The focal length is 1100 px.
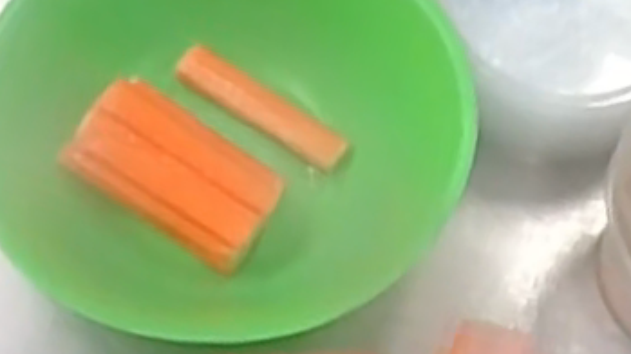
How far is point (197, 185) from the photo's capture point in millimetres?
491

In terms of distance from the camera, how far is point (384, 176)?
0.511 meters

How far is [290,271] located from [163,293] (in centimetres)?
5.8

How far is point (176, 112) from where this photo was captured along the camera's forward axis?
1.665 feet

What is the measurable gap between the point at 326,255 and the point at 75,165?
0.121 m

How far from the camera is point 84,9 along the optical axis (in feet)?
1.674

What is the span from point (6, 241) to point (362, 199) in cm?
16.1

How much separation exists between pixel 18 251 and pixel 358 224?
149 mm

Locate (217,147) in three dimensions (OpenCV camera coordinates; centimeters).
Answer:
(-4.5, -1.4, 50.0)

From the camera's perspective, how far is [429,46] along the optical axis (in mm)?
494

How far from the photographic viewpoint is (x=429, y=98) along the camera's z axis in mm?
497

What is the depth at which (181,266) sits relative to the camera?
487 millimetres

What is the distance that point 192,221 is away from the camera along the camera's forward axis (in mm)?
484

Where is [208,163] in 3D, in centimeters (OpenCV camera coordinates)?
(-4.8, -0.6, 49.5)

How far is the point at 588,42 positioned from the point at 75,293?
0.259 metres

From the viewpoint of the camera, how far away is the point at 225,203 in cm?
48.8

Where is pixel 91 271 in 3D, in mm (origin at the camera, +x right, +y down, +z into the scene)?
(-96, 41, 466)

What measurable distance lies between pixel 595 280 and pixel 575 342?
0.097ft
